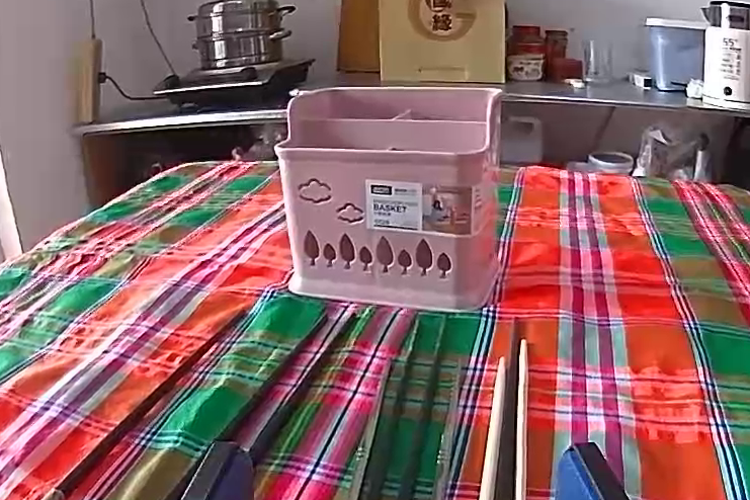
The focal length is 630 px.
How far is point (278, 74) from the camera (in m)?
1.487
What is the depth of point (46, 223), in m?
1.468
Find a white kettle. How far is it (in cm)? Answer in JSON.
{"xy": [738, 75], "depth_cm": 114.5}
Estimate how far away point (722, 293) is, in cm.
42.7
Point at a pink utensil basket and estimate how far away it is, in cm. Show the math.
Position in the image: (390, 170)
Endpoints: (283, 194), (495, 199)
Size in pixels = √((495 - 283)² + (199 - 194)²) = 212 px
True size ≈ 14.8 cm
Distance from the camera = focal length × true size / size in pixels = 630 × 14.8 / 212 = 44.0 cm
